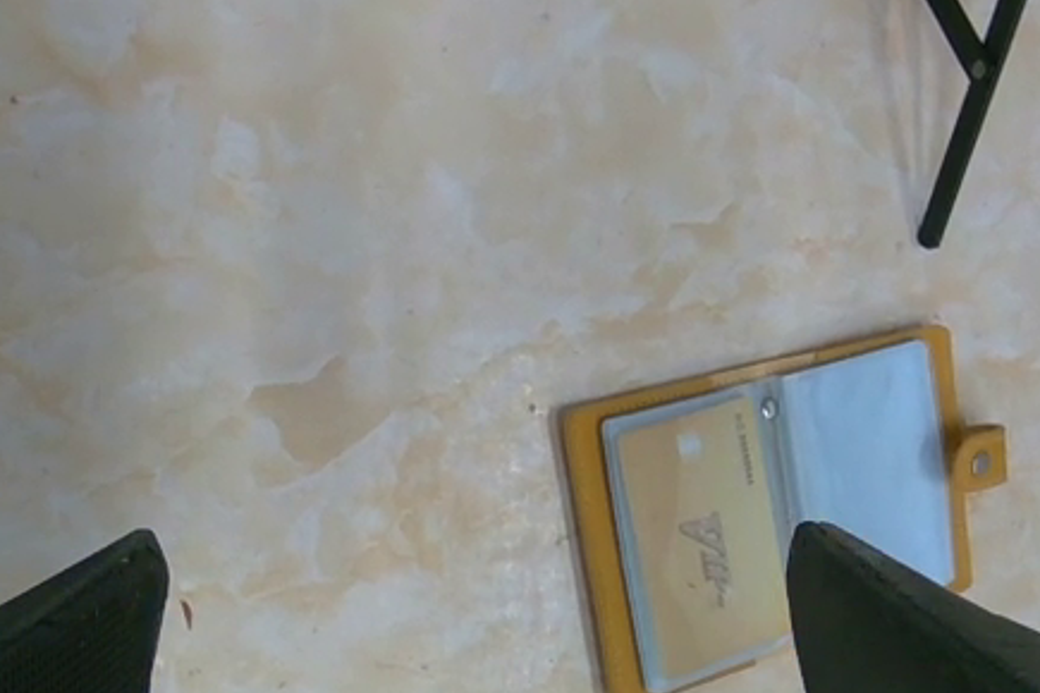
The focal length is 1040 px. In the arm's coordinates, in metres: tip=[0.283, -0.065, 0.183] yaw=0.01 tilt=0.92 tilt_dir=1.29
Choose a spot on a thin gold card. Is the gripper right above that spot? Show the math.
Thin gold card: pixel (687, 457)
Going straight down, the gripper lands at: (285, 480)
Offset right in the image ≈ 0.131 m
Offset up in the image ≈ 0.006 m
Image right, in the arm's axes = (cos(yaw), sin(yaw)) = (cos(0.01), sin(0.01)) = (1.000, 0.010)
Image up, in the arm's axes = (-sin(yaw), cos(yaw)) = (-0.010, 1.000)
Move = offset right × image right + offset up × image up = 0.131 × (1.000, 0.010) + 0.006 × (-0.010, 1.000) = (0.131, 0.007) m
Goal = tip + move = (0.283, -0.065) + (0.131, 0.007) = (0.414, -0.058) m
Length of the move = √(0.131² + 0.007²) = 0.131 m
Lined up (within 0.02 m)? 0.131 ≥ 0.02, so no
